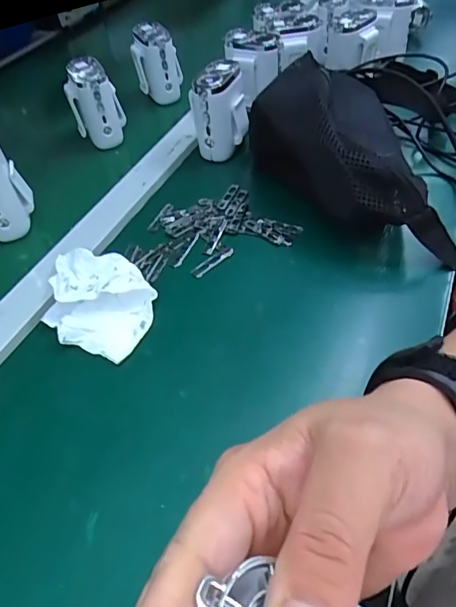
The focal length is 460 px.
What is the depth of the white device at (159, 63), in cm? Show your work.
Opposite edges: (145, 21), (167, 105)
Physical span ≈ 11.5 cm
Span in the image = √((167 − 145)² + (105 − 21)²) = 87 px
Distance = focal length × physical span ÷ span in the image = 460 × 11.5 ÷ 87 = 60.8 cm
